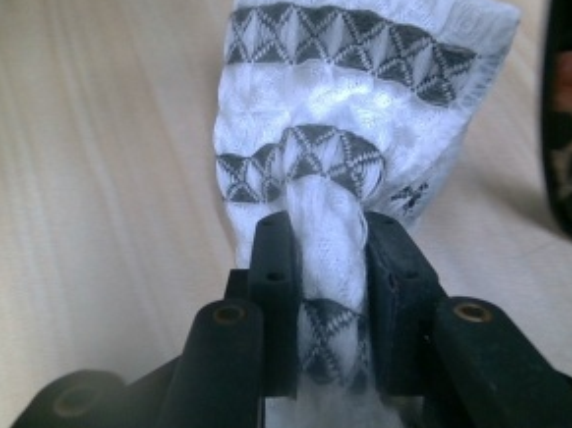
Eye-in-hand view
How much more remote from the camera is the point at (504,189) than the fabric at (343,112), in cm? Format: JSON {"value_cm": 3}
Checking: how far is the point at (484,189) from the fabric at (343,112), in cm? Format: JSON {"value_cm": 6}
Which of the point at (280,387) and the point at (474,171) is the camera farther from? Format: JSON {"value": "point at (474,171)"}
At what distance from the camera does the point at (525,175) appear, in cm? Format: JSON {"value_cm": 13}
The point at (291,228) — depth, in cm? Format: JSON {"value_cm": 9}
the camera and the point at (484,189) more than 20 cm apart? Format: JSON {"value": false}
